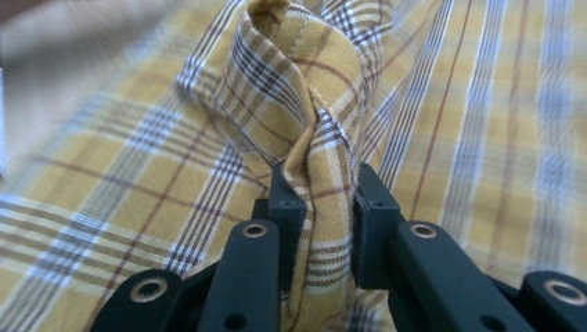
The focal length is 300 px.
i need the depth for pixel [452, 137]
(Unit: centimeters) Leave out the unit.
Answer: 17.0
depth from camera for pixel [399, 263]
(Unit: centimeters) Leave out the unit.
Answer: 6.8
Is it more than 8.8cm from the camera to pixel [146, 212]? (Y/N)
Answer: Y.
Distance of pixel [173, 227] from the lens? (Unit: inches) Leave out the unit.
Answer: 6.2
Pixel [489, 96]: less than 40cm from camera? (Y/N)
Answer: Y.
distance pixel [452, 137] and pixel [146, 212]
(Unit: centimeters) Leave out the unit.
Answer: 17.6
